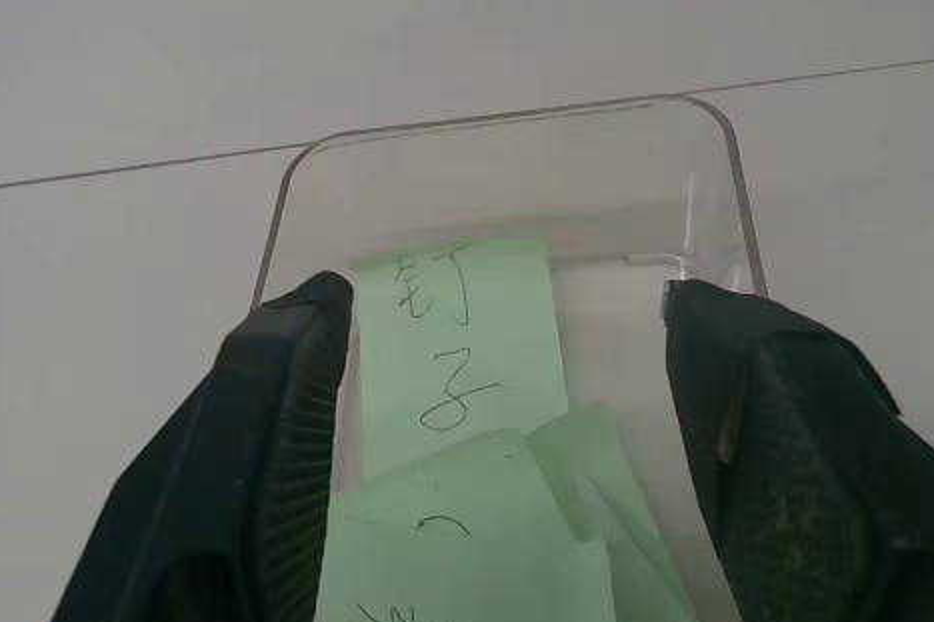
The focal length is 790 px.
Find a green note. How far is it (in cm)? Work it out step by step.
Location: (461, 337)
Opposite edges: (360, 367), (558, 340)
Apparent span = √((558 - 360)² + (367 - 340)²) = 200 px
True span ≈ 5.2 cm
Distance from the camera = focal length × true span / apparent span = 790 × 5.2 / 200 = 20.5 cm
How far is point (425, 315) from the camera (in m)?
0.212
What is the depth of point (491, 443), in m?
0.170
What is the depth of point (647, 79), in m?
0.258
